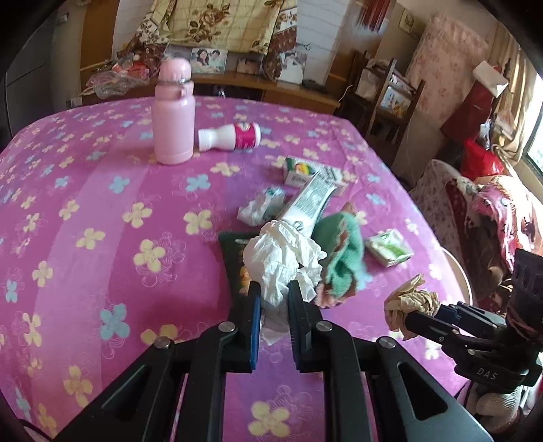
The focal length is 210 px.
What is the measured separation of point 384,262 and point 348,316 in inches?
3.69

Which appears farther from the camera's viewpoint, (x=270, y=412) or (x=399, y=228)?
(x=399, y=228)

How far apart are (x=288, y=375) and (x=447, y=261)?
40.0 cm

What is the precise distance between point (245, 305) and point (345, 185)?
28.9cm

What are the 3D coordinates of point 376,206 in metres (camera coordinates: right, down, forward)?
(0.201, -0.050, 0.357)

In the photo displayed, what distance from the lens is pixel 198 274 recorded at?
0.649ft

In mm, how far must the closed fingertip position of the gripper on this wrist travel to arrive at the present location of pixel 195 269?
104

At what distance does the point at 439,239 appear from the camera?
2.423ft

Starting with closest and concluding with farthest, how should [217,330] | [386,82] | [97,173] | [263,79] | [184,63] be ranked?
1. [217,330]
2. [184,63]
3. [97,173]
4. [386,82]
5. [263,79]

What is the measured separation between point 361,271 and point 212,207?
0.209m

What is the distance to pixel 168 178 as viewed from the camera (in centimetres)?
27.5

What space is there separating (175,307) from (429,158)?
192.7cm

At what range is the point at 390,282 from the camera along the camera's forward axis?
249 millimetres

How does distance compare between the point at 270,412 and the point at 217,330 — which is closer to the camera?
the point at 217,330

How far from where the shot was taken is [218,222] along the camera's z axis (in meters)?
0.246

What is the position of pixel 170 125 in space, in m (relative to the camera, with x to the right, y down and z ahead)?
(-0.144, -0.154, 0.244)

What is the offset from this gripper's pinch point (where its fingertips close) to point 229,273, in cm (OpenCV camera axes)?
(-4.1, 0.5, 7.3)

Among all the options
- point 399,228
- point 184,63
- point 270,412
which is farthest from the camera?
point 399,228

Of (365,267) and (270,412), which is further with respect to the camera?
(365,267)

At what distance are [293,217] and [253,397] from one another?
0.172 meters

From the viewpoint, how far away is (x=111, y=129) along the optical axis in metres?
0.344

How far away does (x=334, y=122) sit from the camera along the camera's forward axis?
25.61 inches

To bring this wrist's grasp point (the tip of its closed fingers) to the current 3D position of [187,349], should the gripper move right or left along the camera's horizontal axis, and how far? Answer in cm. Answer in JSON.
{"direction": "left", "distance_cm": 3.2}

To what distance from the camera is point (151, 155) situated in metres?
0.302

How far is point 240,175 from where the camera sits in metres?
0.314

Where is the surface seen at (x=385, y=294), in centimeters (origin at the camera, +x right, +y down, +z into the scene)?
(14.9, 7.9, 23.4)

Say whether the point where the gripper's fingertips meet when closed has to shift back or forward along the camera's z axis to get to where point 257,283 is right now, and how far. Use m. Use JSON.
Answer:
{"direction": "back", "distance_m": 0.021}
